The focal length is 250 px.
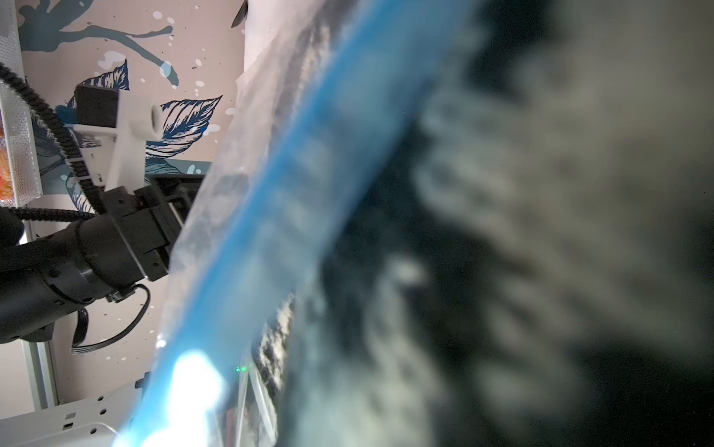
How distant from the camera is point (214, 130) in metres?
0.564

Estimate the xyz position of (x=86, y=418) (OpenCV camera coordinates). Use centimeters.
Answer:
(-32.1, 21.8, 29.8)

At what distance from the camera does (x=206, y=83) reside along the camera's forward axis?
53.4 cm

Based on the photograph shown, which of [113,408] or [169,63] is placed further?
[169,63]

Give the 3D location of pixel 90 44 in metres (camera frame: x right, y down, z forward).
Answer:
(-0.469, -0.290, 0.440)

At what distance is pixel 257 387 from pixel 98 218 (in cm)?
17.2

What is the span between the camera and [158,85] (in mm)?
498

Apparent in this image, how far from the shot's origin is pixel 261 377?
77mm

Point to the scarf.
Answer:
[541,232]

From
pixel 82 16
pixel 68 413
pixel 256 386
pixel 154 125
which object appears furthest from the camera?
pixel 82 16

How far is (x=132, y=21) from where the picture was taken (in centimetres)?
45.7

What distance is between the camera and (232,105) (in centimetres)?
56.8

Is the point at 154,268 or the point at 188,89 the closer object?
the point at 154,268

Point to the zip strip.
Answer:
[309, 174]

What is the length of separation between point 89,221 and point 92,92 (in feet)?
0.265

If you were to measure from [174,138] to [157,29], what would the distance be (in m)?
0.183

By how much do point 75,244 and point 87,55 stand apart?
505 millimetres

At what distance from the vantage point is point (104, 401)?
1.036ft

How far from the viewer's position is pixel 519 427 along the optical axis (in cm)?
4.0
